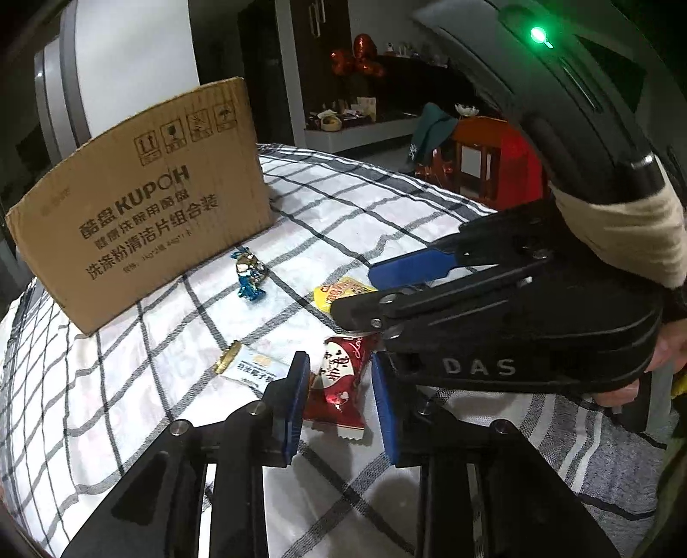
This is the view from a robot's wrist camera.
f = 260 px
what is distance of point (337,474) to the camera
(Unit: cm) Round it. 10cm.
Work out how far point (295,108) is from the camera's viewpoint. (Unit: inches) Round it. 82in.
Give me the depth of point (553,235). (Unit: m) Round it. 0.08m.
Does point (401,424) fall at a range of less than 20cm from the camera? Yes.
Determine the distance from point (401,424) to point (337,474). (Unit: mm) 58mm.
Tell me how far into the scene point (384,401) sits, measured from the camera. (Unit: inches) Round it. 3in.
